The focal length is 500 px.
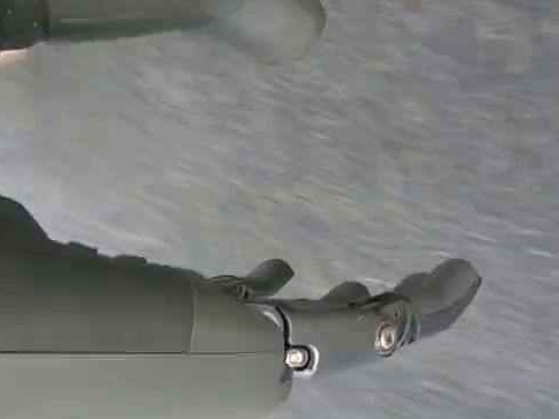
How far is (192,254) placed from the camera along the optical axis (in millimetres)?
971

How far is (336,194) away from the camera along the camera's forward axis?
734mm

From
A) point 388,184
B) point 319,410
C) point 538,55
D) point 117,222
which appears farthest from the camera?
point 117,222

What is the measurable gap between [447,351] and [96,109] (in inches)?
31.63

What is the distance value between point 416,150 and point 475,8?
0.595 feet

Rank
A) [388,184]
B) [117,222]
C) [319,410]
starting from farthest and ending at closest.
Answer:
[117,222], [319,410], [388,184]

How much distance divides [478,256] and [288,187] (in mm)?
310

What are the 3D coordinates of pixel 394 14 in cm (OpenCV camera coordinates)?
(14.3, -24.2, 61.3)

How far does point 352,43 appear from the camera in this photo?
25.94 inches

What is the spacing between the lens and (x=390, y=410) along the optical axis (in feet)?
2.50

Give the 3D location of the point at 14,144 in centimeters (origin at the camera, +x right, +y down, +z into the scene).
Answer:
(-62.9, -15.4, 128.2)

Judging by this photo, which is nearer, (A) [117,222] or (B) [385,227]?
(B) [385,227]

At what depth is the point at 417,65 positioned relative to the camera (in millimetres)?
611

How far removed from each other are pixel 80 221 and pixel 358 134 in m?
0.76

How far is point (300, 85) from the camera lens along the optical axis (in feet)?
2.38

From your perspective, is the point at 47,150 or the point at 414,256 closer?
the point at 414,256

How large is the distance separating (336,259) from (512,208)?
27.8cm

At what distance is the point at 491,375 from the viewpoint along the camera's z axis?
2.118 feet

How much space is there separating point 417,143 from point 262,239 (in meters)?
0.33

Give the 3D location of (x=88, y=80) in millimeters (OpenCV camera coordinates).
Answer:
(-369, -253, 1035)

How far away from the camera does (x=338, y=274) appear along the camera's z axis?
0.77m

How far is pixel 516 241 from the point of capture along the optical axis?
584 mm

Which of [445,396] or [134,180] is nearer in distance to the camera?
[445,396]
